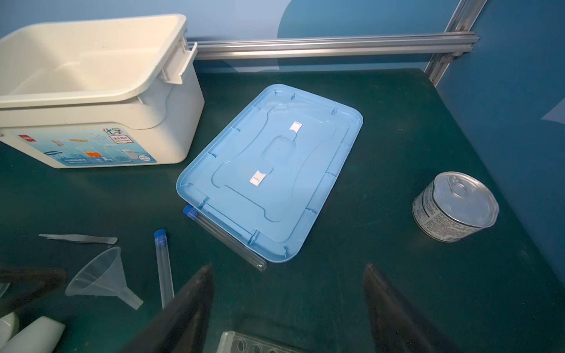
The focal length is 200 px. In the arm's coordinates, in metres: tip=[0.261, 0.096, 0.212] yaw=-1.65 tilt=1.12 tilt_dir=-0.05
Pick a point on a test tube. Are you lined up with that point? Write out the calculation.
Test tube: at (161, 248)
Spot straight below the gripper: (291, 305)
Offset right in the image ≈ -0.194 m
Offset up in the image ≈ 0.069 m
Image right, in the arm's axes = (cos(yaw), sin(yaw)) = (cos(-1.65), sin(-1.65)) = (-0.079, -0.997)
Image up, in the arm's axes = (-sin(yaw), cos(yaw)) = (0.997, -0.079)
Move = offset right × image right + offset up × image up = -0.194 × (-0.079, -0.997) + 0.069 × (0.997, -0.079) = (0.084, 0.188) m
New position = tip + move = (0.261, 0.096) + (0.084, 0.188) = (0.345, 0.284) m
Distance to move = √(0.084² + 0.188²) = 0.206 m
Lined up (within 0.02 m)? 0.206 ≥ 0.02, so no
